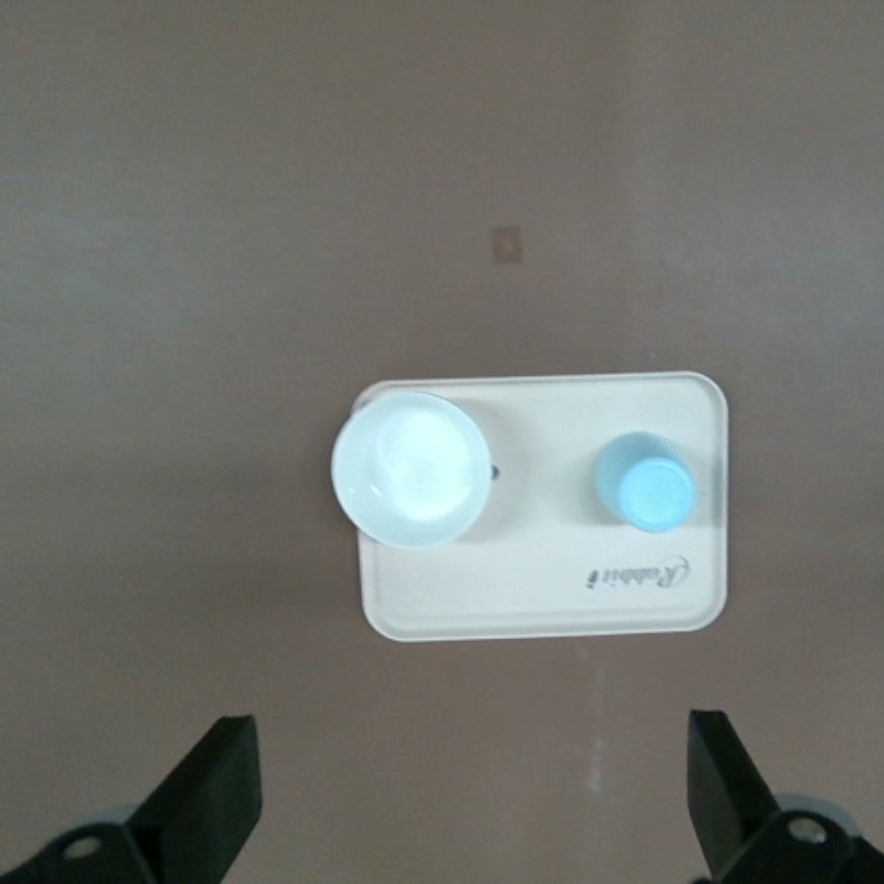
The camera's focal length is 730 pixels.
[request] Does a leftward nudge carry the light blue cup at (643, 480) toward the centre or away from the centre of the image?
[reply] toward the centre
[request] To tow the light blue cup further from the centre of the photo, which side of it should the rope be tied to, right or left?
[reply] right
